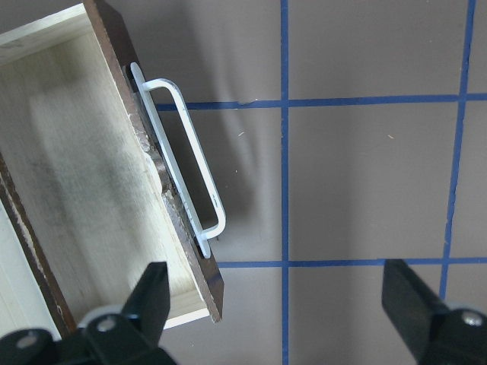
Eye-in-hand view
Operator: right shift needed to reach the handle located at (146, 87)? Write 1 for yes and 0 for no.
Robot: 0
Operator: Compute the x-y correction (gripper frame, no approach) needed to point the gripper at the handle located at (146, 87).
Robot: Go 4.4 in left and 3.5 in up.
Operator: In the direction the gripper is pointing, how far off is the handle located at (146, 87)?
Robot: About 7.5 in, forward only.
